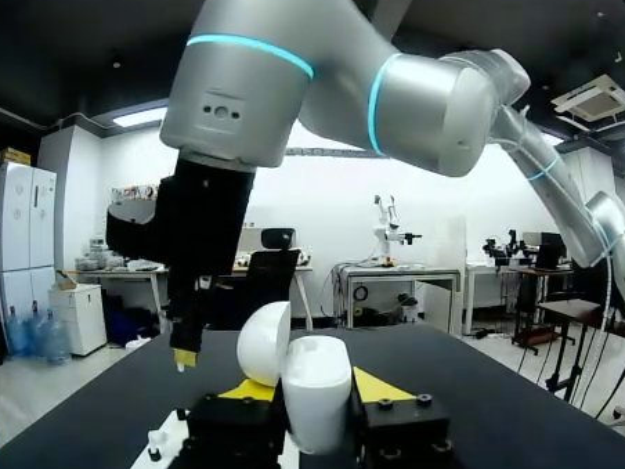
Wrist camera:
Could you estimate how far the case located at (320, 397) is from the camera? Approx. 8cm
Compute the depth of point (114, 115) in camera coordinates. Approx. 277cm
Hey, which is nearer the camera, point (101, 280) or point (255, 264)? Point (255, 264)
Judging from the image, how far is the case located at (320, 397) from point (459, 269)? Approx. 290cm
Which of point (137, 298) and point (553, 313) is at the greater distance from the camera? Point (137, 298)
